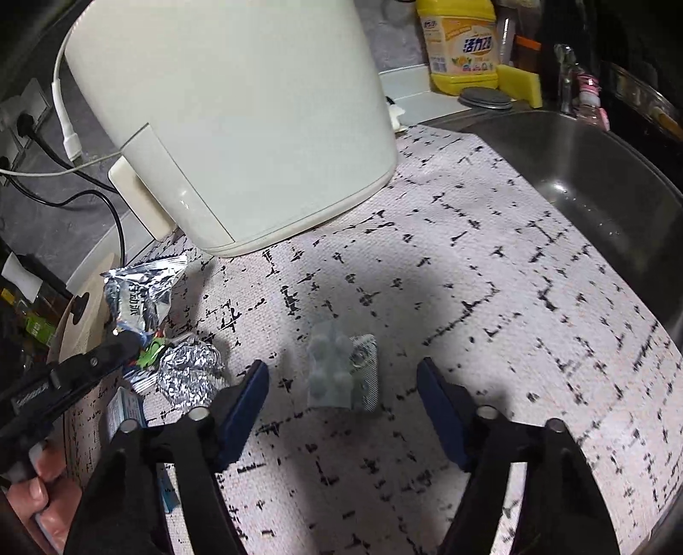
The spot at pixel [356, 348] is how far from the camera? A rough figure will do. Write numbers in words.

Five inches.

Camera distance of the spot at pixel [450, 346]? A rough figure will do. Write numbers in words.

Five inches.

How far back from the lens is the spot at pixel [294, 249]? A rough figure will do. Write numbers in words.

Eight inches.

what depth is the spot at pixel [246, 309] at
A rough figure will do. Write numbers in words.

Seven inches.

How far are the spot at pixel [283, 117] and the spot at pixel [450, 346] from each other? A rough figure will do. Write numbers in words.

Six inches.

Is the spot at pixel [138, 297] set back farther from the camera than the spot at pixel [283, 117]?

Yes.

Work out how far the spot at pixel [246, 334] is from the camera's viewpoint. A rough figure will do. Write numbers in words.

Seven inches.

